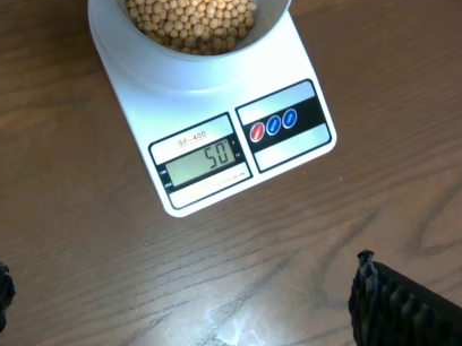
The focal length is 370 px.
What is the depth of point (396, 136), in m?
0.322
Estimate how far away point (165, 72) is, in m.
0.258
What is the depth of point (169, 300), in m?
0.292
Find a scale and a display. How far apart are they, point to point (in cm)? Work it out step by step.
Scale: pixel (228, 113), depth: about 28.5 cm
Display: pixel (212, 157), depth: about 28.6 cm
Offset across the image: about 3.6 cm
Depth offset = 28.6 - 28.5 = 0.1 cm
Distance = sqrt(offset across the image^2 + depth offset^2) = sqrt(3.6^2 + 0.1^2) = 3.6 cm
